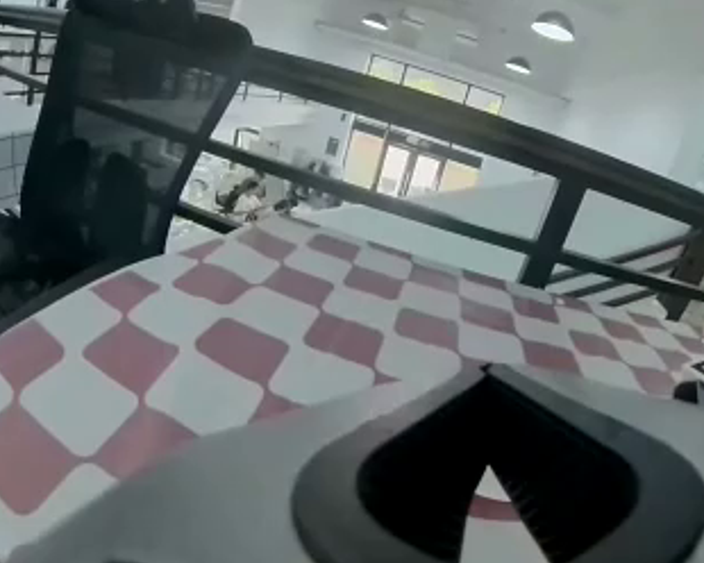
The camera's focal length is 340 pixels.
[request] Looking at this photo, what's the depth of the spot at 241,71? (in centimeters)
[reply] 56 cm
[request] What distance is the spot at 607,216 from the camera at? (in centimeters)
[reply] 175 cm
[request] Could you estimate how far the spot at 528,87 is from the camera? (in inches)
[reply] 186 in
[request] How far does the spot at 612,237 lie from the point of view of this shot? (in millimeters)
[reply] 1822 mm
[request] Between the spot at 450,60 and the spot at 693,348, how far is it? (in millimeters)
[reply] 6377 mm
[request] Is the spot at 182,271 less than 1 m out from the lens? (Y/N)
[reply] Y
